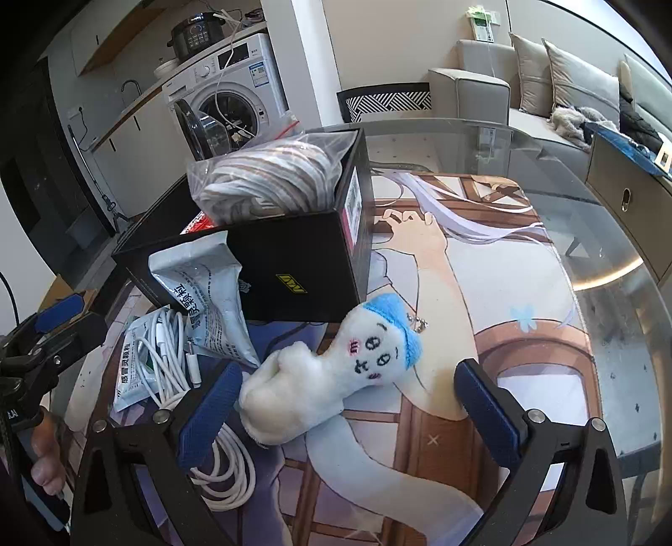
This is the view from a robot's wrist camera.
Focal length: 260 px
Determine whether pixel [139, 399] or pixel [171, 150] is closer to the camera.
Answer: Pixel [139, 399]
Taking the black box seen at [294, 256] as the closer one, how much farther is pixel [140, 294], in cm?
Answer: ~10.2 cm
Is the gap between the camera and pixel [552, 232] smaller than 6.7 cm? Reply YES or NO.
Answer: NO
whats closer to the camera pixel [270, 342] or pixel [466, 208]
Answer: Pixel [270, 342]
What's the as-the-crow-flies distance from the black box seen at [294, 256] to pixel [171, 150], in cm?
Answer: ~167.8 cm
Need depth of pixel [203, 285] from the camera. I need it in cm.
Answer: ~12.4 cm
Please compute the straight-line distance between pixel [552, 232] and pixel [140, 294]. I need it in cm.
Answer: ~40.8 cm
